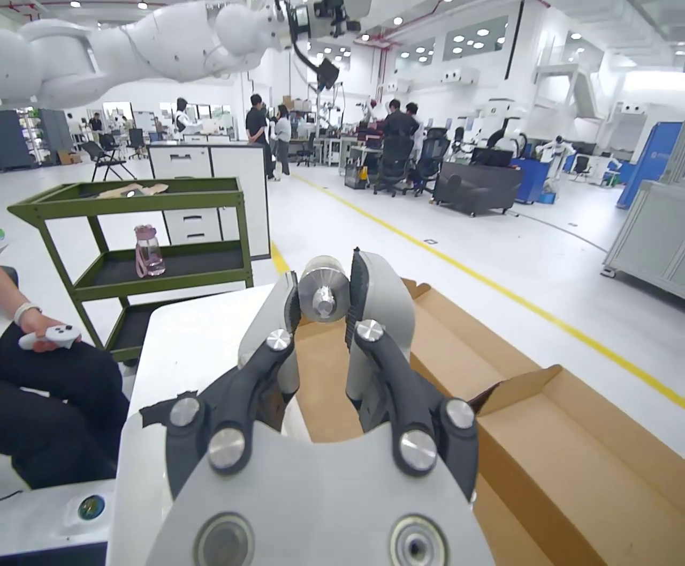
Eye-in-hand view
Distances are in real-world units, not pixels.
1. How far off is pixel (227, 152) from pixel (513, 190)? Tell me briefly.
Just about 316 cm.
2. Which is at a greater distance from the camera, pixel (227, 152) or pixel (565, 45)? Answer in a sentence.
Pixel (565, 45) lies farther out.
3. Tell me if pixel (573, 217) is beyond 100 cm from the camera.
Yes.
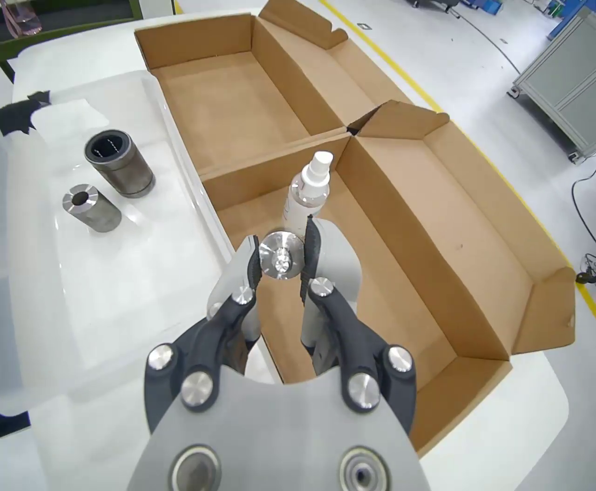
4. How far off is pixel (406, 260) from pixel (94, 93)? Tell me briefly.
Just about 43 cm.
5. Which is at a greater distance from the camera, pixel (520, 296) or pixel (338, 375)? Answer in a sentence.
Pixel (520, 296) lies farther out.
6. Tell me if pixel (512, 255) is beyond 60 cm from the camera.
No.
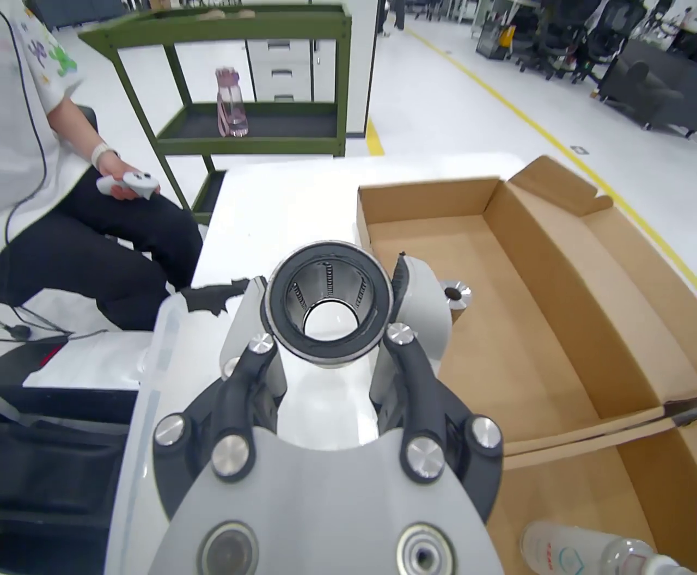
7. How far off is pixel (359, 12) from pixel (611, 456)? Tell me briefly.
Just about 186 cm.
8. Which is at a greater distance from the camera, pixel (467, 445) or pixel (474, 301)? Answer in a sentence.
Pixel (474, 301) lies farther out.
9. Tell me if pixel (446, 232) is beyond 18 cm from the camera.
Yes.
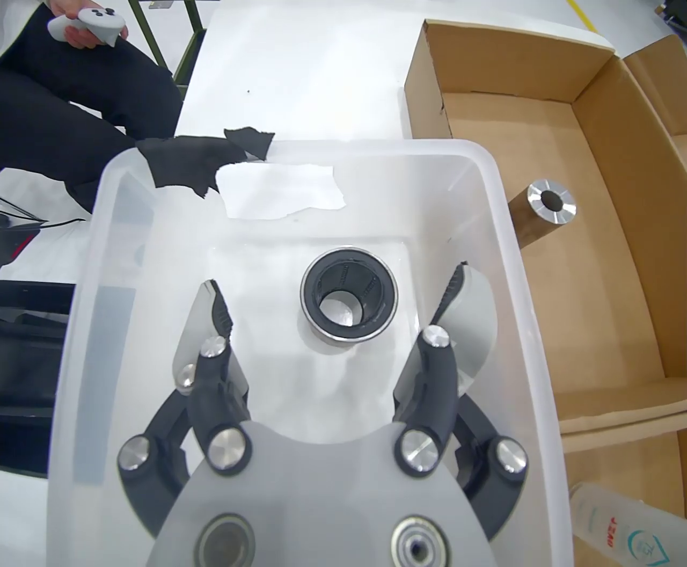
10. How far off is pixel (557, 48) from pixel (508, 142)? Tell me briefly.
Just about 10 cm.
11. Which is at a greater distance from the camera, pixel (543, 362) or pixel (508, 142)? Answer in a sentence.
Pixel (508, 142) lies farther out.
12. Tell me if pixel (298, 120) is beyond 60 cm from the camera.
No.
